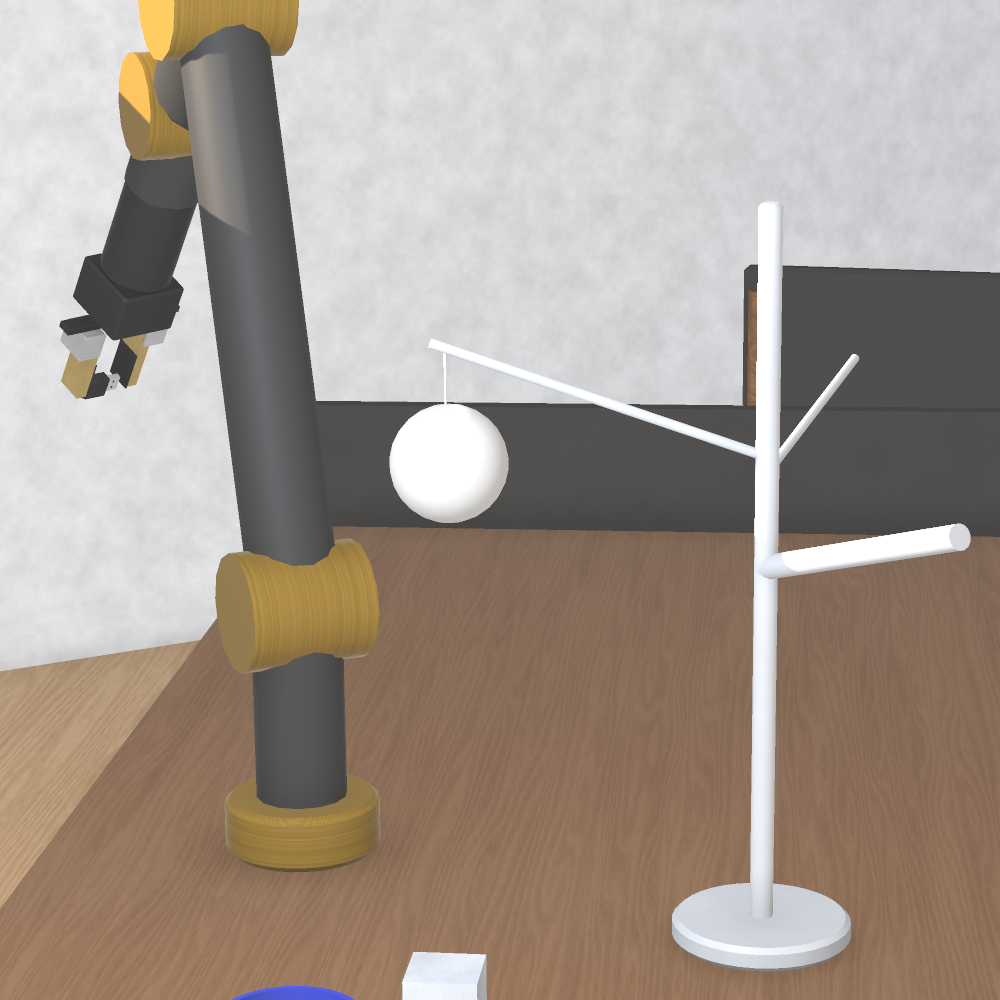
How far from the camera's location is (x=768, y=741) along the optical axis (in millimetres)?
1478

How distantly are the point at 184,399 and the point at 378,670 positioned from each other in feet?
8.672

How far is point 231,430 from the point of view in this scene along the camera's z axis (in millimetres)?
1614

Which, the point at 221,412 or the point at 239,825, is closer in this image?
the point at 239,825

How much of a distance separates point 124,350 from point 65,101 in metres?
2.518

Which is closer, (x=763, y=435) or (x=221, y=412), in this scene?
(x=763, y=435)

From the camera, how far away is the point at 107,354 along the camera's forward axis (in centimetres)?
451.9

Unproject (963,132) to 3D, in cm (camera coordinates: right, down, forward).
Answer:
(92.9, -73.6, 529.5)

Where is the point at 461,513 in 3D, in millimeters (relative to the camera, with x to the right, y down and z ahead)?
(-21, 7, 1425)

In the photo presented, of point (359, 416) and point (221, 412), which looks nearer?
point (359, 416)

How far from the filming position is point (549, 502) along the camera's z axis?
7.975 feet

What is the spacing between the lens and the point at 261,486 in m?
1.599

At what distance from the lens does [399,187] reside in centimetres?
472.0

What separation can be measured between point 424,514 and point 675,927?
28.2 centimetres

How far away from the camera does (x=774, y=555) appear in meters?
1.447

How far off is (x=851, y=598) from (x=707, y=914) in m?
0.729

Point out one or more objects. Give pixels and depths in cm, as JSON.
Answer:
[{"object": "ball", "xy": [448, 463], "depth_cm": 140.9}]

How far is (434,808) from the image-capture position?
172.3 centimetres
